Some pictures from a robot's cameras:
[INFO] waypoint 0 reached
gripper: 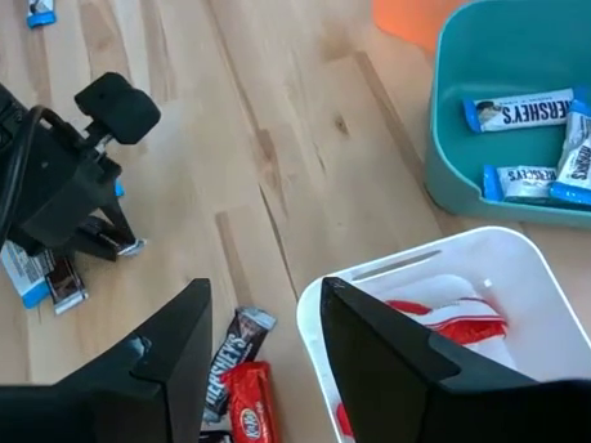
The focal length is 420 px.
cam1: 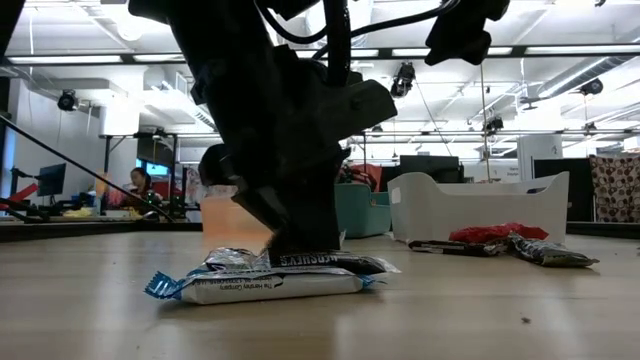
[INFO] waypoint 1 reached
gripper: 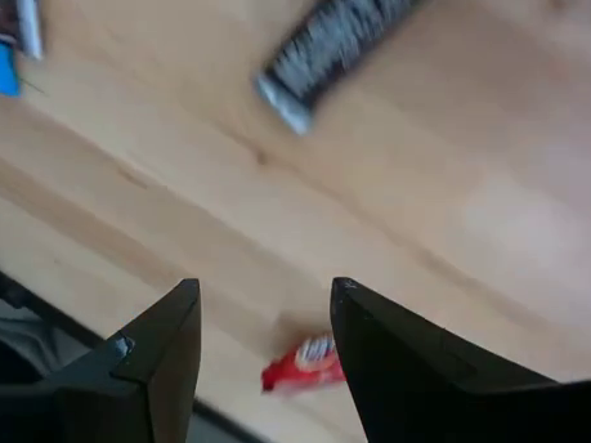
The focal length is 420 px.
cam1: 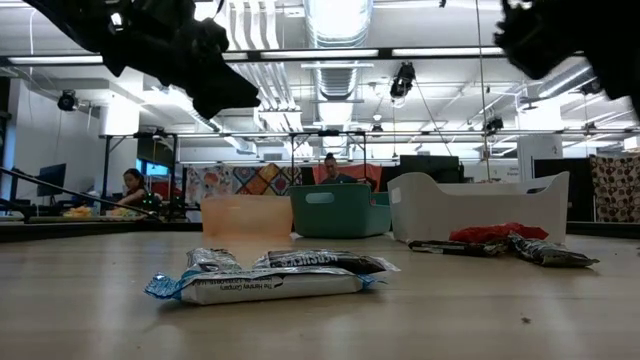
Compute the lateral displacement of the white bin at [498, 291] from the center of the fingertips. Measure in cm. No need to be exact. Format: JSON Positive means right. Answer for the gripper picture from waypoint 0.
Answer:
{"right_cm": 16}
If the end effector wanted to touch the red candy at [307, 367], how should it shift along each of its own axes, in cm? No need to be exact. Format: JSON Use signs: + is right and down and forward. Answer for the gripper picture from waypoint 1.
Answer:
{"right_cm": 3, "down_cm": 9, "forward_cm": 8}
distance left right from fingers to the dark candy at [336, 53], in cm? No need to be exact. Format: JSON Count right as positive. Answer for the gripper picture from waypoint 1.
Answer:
{"right_cm": 3}
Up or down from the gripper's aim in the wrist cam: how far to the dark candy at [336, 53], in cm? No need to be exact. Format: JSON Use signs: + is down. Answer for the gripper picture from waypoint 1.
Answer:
{"down_cm": -6}
